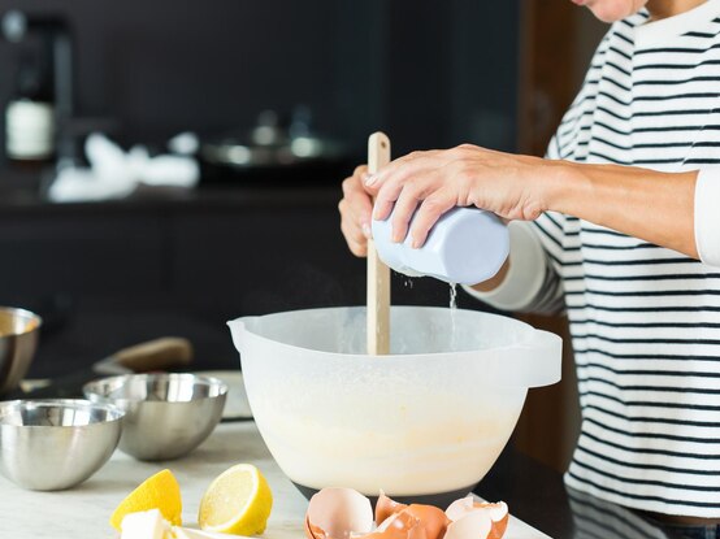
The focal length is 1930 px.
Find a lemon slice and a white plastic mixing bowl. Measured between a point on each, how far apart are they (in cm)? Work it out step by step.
Lemon slice: pixel (237, 503), depth ≈ 165.1 cm
White plastic mixing bowl: pixel (390, 395), depth ≈ 162.6 cm
Difference across the image ≈ 16.2 cm
Depth difference = 165.1 − 162.6 = 2.5 cm
Straight-line distance = √(difference across the image² + depth difference²) = √(16.2² + 2.5²) = 16.4 cm
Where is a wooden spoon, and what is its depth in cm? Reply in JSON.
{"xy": [378, 266], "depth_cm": 176.3}
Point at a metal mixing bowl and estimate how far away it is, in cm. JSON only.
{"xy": [163, 411], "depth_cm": 184.8}
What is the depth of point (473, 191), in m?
1.660
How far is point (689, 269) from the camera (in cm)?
188.5
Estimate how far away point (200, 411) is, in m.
1.865
